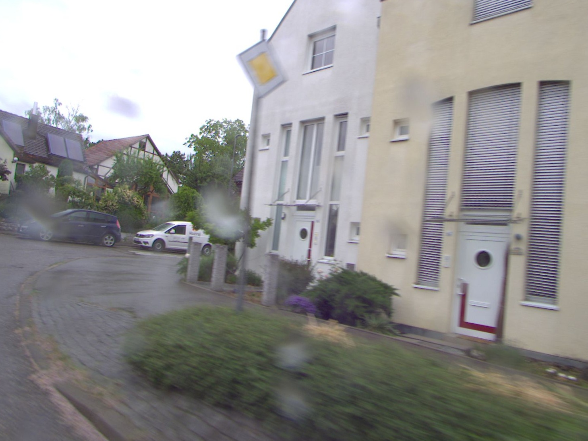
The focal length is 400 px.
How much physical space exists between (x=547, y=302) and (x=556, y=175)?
224cm

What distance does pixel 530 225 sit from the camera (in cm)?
733

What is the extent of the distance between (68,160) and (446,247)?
105 ft

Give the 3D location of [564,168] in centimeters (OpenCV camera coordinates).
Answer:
(491, -91, 717)

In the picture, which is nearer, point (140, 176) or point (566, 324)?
point (566, 324)

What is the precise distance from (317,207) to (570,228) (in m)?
6.18

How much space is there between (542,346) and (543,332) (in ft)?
0.74

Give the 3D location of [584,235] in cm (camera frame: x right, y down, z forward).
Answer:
(497, 25, 673)

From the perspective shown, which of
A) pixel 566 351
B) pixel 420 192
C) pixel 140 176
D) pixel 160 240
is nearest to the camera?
pixel 566 351

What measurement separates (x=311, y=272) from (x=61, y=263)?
260 inches

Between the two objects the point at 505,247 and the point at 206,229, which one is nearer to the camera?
the point at 505,247

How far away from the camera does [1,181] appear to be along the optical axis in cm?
2383

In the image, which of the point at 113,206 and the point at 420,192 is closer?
the point at 420,192

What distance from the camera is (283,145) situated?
12941mm

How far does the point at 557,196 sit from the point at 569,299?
1784mm

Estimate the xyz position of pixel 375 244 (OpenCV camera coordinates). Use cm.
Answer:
(193, 55, 939)

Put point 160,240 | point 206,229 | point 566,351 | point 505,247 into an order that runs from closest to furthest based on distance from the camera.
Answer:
1. point 566,351
2. point 505,247
3. point 206,229
4. point 160,240

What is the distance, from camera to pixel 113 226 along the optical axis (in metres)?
19.7

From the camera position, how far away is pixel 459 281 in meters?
8.18

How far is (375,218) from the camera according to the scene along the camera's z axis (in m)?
9.44

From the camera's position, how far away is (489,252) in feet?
25.8

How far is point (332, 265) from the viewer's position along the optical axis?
9398 millimetres

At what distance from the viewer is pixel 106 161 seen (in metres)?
37.7
